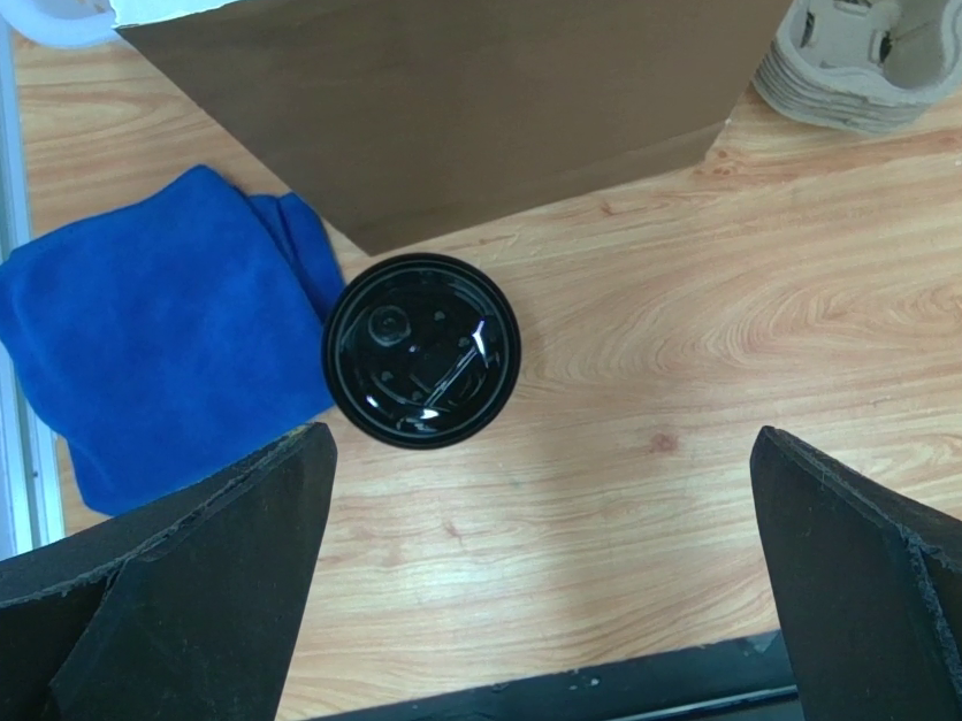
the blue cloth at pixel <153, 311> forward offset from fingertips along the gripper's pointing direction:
7 inches.
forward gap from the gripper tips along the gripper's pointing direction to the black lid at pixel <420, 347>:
6 inches.
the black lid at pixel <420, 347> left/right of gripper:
Left.
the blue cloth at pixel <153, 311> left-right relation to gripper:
Left.
